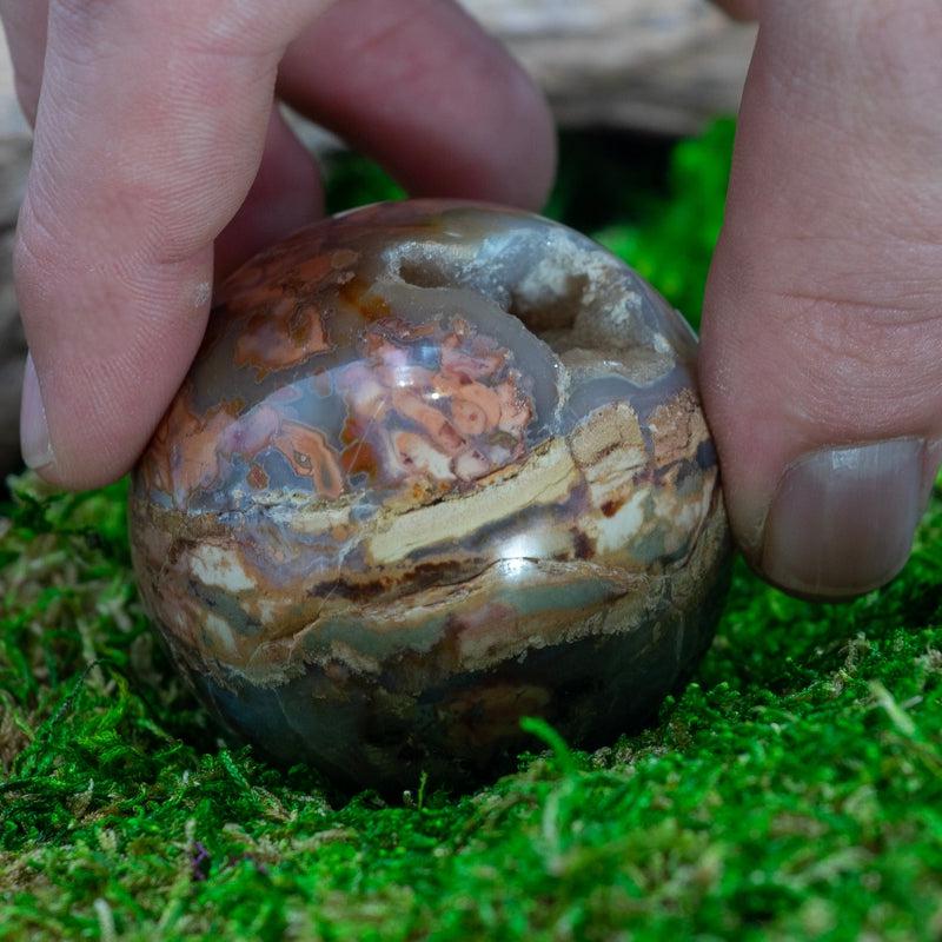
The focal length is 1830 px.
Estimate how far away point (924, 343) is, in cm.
17.3
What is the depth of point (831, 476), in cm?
18.0
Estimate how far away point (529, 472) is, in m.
0.170
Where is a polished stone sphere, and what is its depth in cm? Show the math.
Location: (432, 497)
Edge pixels: (183, 671), (682, 323)
Size in pixels = √((682 − 183)² + (671 − 323)²) = 608 px
True size ≈ 5.8 cm
Distance from the camera = focal length × true size ÷ size in pixels = 1830 × 5.8 ÷ 608 = 17.5 cm
